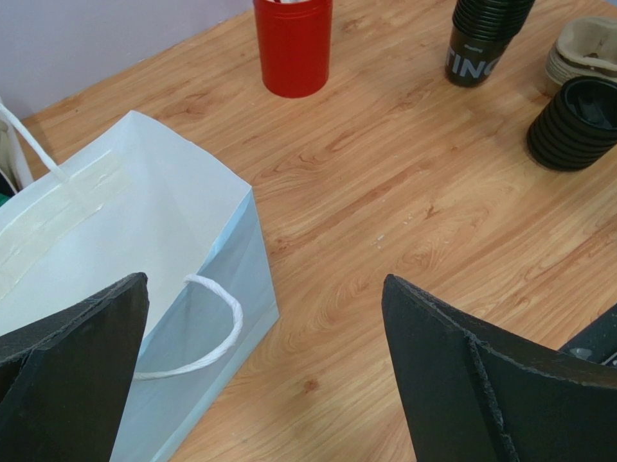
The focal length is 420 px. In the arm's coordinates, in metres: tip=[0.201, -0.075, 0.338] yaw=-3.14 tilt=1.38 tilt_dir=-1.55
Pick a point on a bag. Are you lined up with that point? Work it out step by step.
Bag: at (141, 207)
Going straight down, the gripper lands at: (296, 404)
Offset right in the image ≈ -0.119 m
Offset up in the image ≈ 0.131 m
Image right, in the arm's axes = (cos(yaw), sin(yaw)) = (cos(-3.14), sin(-3.14)) = (-1.000, -0.002)
Image up, in the arm's axes = (-sin(yaw), cos(yaw)) = (0.002, -1.000)
Move = offset right * image right + offset up * image up = -0.119 * (-1.000, -0.002) + 0.131 * (0.002, -1.000) = (0.119, -0.131) m
New position = tip + move = (0.201, -0.075) + (0.119, -0.131) = (0.320, -0.206) m
Distance to move = sqrt(0.119^2 + (-0.131)^2) = 0.177 m
Lined up (within 0.02 m)? 0.177 >= 0.02, so no
